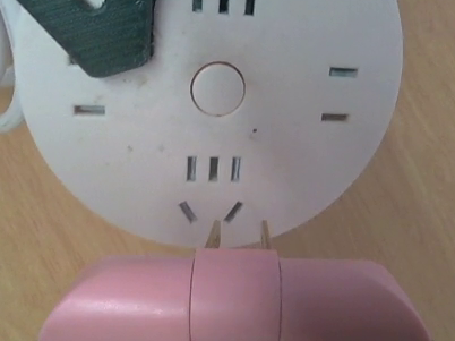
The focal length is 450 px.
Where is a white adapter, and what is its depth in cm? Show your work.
Position in the image: (256, 112)
Edges: (17, 87), (397, 87)
Size in the image = 397 - 17 = 380 px
True size: about 9.8 cm
Depth = focal length * true size / size in the image = 450 * 9.8 / 380 = 11.6 cm
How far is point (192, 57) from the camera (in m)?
0.109
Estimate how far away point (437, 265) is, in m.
0.330
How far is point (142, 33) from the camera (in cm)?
10.0
